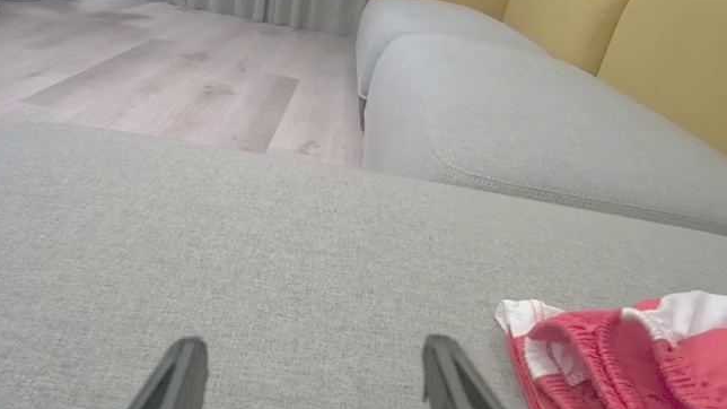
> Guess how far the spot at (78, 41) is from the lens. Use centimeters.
Depth: 237.8 cm.
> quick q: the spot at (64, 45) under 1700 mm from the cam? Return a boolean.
False
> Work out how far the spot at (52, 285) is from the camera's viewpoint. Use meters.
Roughly 0.254 m from the viewpoint.
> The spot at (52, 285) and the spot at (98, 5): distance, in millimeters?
Around 3475 mm.
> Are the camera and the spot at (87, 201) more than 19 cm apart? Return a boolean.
True
